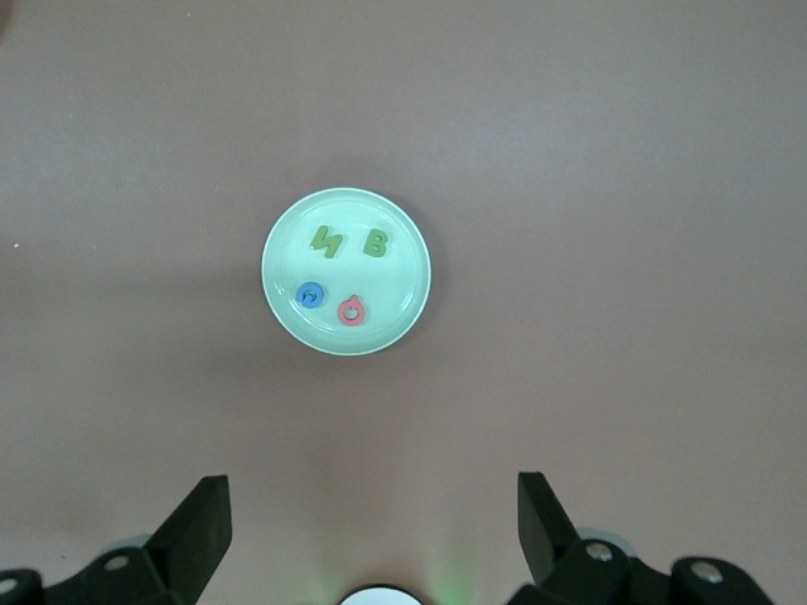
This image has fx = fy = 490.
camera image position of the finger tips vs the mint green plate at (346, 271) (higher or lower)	lower
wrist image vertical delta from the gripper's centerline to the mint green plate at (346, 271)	49 mm up
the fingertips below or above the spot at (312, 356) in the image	below
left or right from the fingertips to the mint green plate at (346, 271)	left
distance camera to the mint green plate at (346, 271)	591 mm
